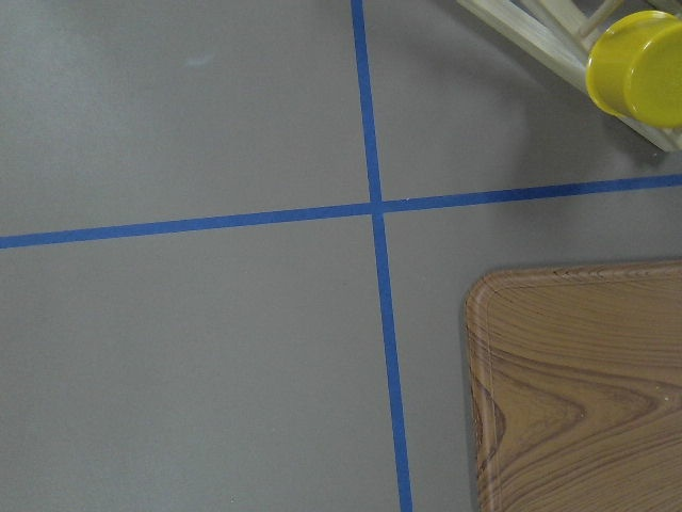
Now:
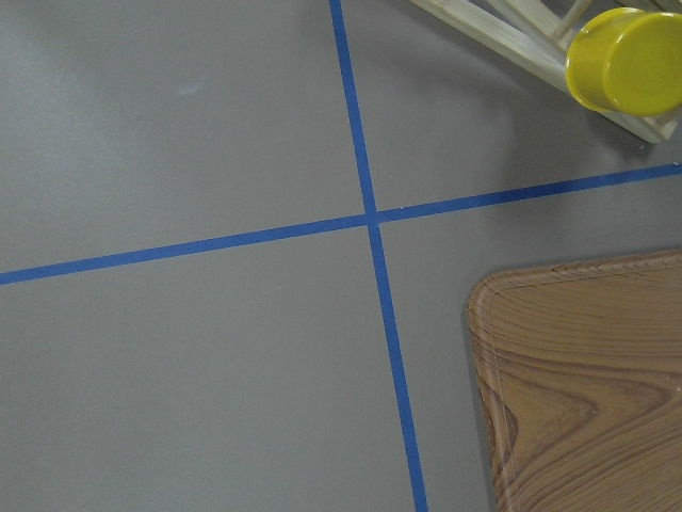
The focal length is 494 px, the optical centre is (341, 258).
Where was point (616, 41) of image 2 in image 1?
[643, 46]
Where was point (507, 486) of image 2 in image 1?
[490, 481]
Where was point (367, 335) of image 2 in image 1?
[363, 324]
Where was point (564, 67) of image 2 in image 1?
[585, 67]
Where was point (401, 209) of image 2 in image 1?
[407, 200]
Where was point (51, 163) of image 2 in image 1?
[53, 128]
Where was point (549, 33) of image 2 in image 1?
[573, 31]
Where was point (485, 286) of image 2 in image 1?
[485, 284]
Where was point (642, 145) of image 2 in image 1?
[655, 153]
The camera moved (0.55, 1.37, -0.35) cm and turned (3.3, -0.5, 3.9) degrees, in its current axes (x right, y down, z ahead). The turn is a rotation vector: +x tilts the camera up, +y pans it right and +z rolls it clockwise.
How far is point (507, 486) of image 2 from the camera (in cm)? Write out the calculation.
Match in image 1: (490, 481)
Lens distortion: small
Without the rotation = (490, 481) rotated by (-3.3, 0.5, -3.9) degrees = (515, 506)
Shift in y = 506 - 486 = 20 px
Pixels from centre = 506 - 258 = 248 px
Depth = (focal length * move down - pixels from centre * move ahead) / shift = (494 * 1.37 - 248 * (-0.35)) / 20 = (676.78 - (-86.8)) / 20 = 763.58 / 20 = 38.2 cm
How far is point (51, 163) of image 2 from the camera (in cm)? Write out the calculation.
Match in image 1: (53, 128)
Lens distortion: small
Without the rotation = (53, 128) rotated by (-3.3, 0.5, -3.9) degrees = (55, 178)
Shift in y = 178 - 163 = 15 px
Pixels from centre = 178 - 258 = -80 px
Depth = (focal length * move down - pixels from centre * move ahead) / shift = (494 * 1.37 - (-80) * (-0.35)) / 15 = (676.78 - 28) / 15 = 648.78 / 15 = 43.3 cm
